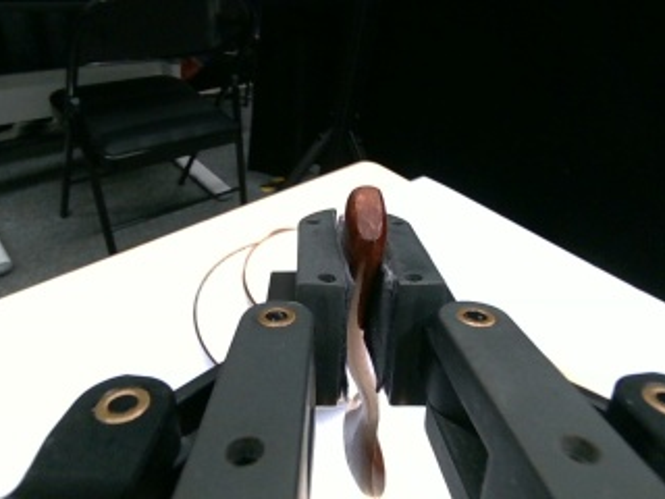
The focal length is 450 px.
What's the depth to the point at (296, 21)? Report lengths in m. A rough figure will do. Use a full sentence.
The estimated depth of the point at (296, 21) from the camera is 1.35 m.
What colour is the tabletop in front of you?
The tabletop is white.
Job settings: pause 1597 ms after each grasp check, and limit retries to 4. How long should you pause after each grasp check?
1597 ms
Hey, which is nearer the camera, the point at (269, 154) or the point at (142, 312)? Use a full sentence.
The point at (269, 154) and the point at (142, 312) differ in depth, and the closer of them is the point at (142, 312).
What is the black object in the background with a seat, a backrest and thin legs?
A folding chair
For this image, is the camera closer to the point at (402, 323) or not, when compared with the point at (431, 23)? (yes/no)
Yes
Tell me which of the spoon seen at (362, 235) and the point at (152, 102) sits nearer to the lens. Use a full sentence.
Of the spoon seen at (362, 235) and the point at (152, 102), the lower depth value goes to the spoon seen at (362, 235).
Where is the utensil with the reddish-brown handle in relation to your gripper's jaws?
Between the jaws
